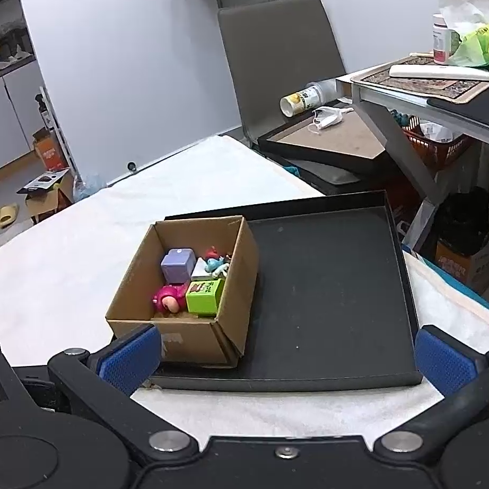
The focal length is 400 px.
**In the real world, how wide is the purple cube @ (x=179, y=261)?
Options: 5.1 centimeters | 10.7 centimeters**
5.1 centimeters

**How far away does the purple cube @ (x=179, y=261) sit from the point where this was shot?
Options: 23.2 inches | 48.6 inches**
23.2 inches

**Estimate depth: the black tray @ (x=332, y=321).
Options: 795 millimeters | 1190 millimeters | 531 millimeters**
531 millimeters

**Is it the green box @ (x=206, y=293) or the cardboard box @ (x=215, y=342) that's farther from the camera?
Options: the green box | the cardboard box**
the green box

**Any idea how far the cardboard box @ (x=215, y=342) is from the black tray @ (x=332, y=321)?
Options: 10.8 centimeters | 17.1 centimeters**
17.1 centimeters

